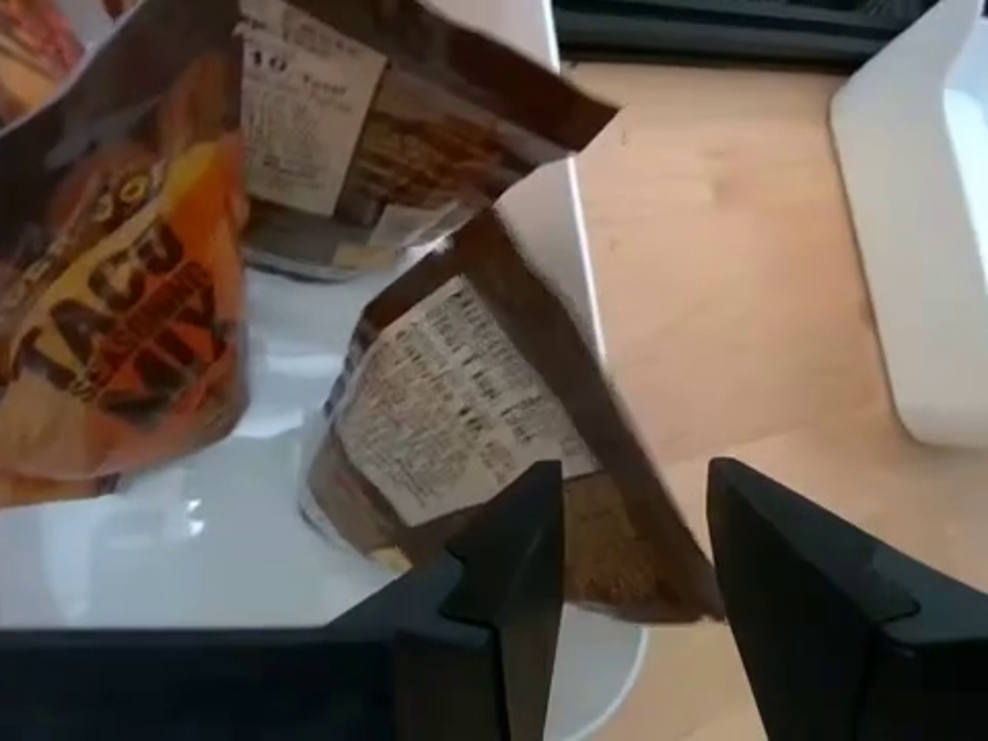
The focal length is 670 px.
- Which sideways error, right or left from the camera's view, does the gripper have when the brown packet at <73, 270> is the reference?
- right
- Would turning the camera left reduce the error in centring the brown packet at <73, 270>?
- yes
